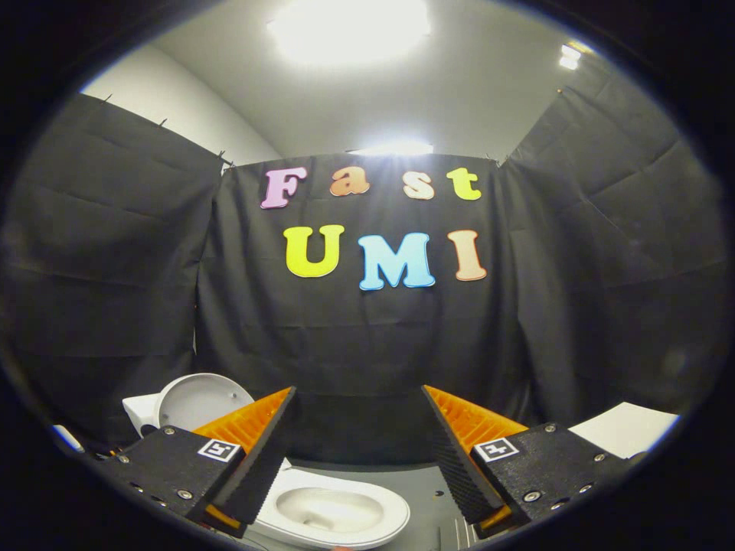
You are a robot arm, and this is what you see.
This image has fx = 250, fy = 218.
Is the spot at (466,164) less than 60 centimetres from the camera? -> no
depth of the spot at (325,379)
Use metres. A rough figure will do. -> approximately 1.10 metres
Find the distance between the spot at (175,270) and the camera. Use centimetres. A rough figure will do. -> approximately 104 centimetres
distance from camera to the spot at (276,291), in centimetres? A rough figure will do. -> approximately 118 centimetres
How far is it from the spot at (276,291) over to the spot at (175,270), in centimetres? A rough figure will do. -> approximately 62 centimetres
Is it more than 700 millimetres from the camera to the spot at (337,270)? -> yes
